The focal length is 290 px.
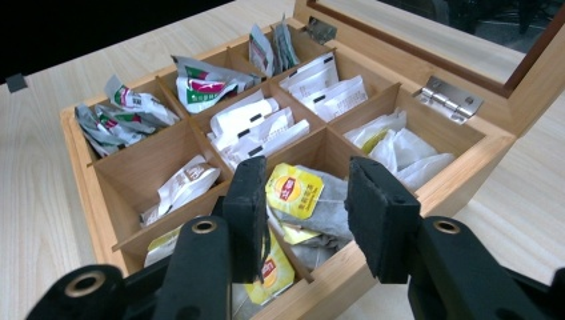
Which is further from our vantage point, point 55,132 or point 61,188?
point 55,132

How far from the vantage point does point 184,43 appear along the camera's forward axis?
43.8cm

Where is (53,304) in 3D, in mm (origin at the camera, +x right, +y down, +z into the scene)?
(-40, 25, 51)

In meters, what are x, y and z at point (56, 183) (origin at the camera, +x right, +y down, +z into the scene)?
(-0.218, 0.022, 0.278)

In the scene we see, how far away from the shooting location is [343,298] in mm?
151

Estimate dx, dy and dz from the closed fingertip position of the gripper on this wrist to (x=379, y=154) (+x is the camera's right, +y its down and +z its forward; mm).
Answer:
(50, -12, 61)

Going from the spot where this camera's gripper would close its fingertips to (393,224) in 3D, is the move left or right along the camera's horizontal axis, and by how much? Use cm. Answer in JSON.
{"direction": "right", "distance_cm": 1.9}

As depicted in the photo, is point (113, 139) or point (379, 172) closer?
point (379, 172)

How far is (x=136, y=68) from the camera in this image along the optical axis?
0.403 m

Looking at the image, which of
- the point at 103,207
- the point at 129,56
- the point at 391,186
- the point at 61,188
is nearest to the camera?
the point at 391,186

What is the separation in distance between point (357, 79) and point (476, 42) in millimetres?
260

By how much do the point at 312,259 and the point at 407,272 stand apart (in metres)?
0.096

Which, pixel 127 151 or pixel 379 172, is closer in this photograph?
pixel 379 172

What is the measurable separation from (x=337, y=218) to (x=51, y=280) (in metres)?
0.218

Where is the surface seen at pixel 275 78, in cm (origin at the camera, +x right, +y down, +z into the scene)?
(-0.5, -6.5, 22.9)

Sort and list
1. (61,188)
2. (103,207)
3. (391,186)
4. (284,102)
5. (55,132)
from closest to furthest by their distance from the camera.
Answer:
1. (391,186)
2. (103,207)
3. (284,102)
4. (61,188)
5. (55,132)

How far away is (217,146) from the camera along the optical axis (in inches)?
8.30

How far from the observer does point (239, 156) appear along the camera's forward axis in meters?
0.186

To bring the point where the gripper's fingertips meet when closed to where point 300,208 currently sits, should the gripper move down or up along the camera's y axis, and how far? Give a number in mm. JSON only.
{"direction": "down", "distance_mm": 20}

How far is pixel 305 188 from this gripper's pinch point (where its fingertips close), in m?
0.062

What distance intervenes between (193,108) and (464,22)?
173.6cm

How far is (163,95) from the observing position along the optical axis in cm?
25.4

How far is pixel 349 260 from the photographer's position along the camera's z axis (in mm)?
132

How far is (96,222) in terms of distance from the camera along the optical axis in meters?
0.158

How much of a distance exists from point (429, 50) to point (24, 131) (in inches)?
19.97

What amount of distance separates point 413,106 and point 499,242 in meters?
0.116

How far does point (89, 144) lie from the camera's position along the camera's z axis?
0.679 ft
